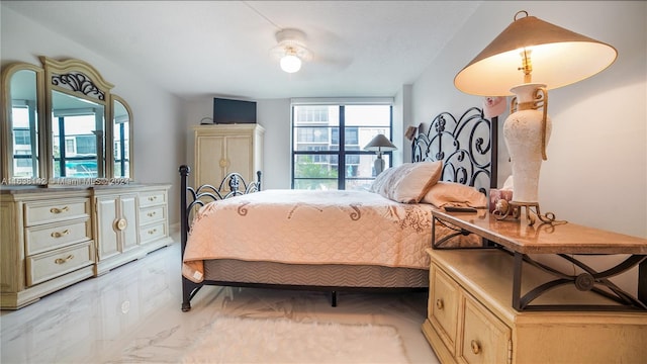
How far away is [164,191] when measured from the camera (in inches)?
124

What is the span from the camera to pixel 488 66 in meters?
1.14

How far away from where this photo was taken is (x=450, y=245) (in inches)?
56.5

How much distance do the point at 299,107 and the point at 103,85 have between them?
262 cm

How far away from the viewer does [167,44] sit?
2.44 metres

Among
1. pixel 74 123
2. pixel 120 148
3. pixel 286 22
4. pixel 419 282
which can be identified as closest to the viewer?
pixel 419 282

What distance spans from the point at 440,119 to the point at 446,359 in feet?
6.64

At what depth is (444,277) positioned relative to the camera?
1188mm

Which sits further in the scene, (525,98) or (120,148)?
(120,148)

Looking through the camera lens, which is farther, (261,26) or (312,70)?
(312,70)

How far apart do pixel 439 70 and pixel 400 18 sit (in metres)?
0.82

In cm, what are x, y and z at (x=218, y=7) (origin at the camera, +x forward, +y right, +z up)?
(188, -80, 134)

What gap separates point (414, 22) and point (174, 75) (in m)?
2.97

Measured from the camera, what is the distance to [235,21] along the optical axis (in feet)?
6.72

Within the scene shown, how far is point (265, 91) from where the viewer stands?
3.86 m

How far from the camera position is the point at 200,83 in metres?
3.50

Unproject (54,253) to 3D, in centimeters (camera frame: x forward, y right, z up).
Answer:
(192, -211, -56)

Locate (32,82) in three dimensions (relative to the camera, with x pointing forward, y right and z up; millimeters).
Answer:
(2084, -2477, 849)

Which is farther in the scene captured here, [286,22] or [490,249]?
[286,22]

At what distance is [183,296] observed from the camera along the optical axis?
1.63m

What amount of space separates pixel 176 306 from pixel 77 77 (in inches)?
98.5

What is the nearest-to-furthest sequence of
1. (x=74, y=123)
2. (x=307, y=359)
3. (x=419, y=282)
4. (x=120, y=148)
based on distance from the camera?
(x=307, y=359) < (x=419, y=282) < (x=74, y=123) < (x=120, y=148)

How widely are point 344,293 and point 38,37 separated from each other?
11.2ft
